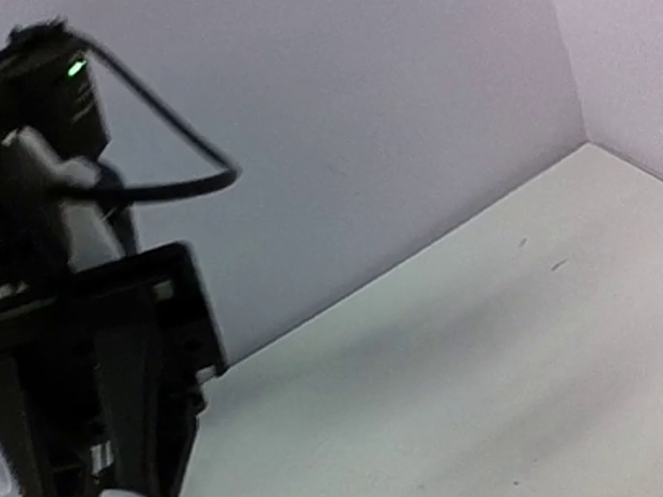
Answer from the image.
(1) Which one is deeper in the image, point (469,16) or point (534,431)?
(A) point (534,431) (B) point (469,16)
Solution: (B)
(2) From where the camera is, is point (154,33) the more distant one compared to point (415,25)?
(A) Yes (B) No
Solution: (B)
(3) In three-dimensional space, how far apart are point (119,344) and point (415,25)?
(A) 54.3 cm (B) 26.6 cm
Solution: (A)
